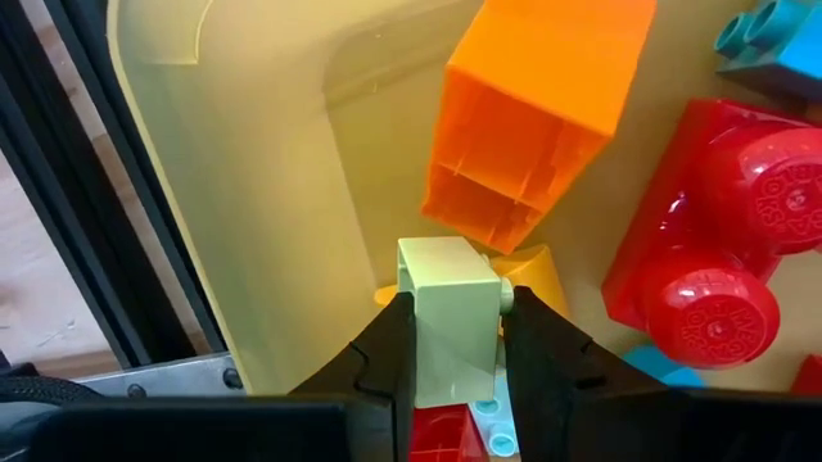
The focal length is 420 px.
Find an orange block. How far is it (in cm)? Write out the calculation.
Location: (541, 68)
Opposite edges: (445, 82), (611, 136)
Size in the image = √((611 − 445)² + (136 − 82)²) = 175 px
Real size ≈ 3.0 cm
Depth = focal length × real size ÷ size in the image = 420 × 3.0 ÷ 175 = 7.2 cm
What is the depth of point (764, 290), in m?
0.090
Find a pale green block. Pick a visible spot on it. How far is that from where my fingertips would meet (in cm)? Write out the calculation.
Where the fingertips would meet: at (453, 307), depth ≈ 11.0 cm
Pale green block: at (446, 275), depth ≈ 9.2 cm
Ahead = object depth − fingertip depth = 9.2 − 11.0 = -1.8 cm
Right of the fingertips ≈ -0.3 cm
Down from the fingertips ≈ -1.0 cm
Total distance = √(ahead² + right² + down²) = √((-1.8)² + (-0.3)² + (-1.0)²) = 2.1 cm
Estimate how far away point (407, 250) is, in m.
0.109
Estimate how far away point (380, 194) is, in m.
0.145
